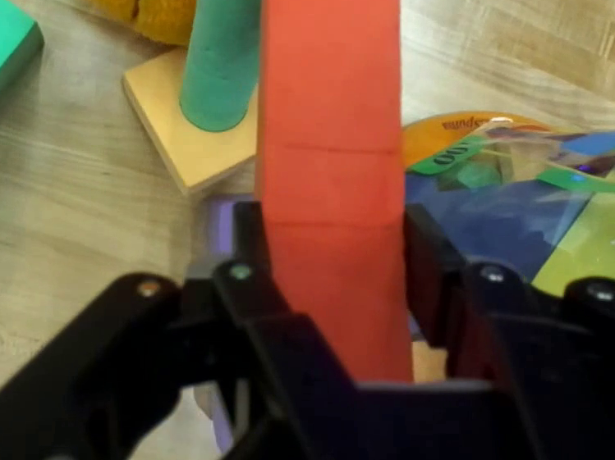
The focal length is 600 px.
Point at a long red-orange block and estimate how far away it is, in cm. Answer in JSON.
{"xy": [330, 180], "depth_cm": 16.1}
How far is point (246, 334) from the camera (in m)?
0.097
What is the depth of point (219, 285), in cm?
12.0
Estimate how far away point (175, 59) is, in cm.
34.3
